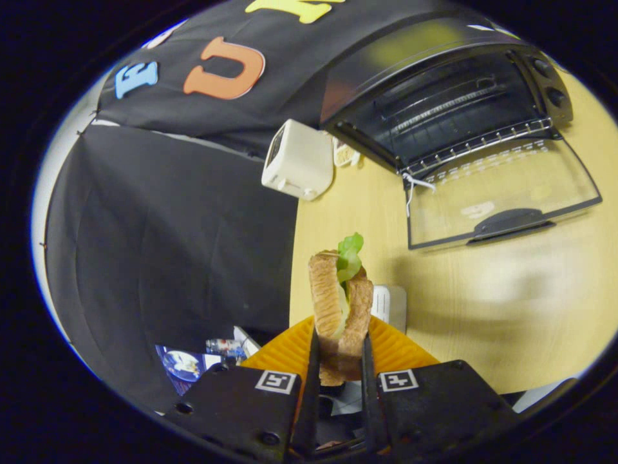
farther from camera: the orange ridged plate at pixel (396, 348) or the point at (290, 171)?

point at (290, 171)

From the camera's point of view, how much farther is the black toaster oven at pixel (438, 96) than the point at (449, 326), in inches? No need to be exact. Number only.

2

Depth to the white boxy appliance at pixel (299, 160), please. (in inches) No need to be exact. Number only.

18

Is the point at (355, 373) less than 2 inches from the camera?

Nope.

Give the 3D distance separating the black toaster oven at pixel (438, 96) and the orange ridged plate at pixel (396, 348). (in inches) No need to be exact. Number only.

17

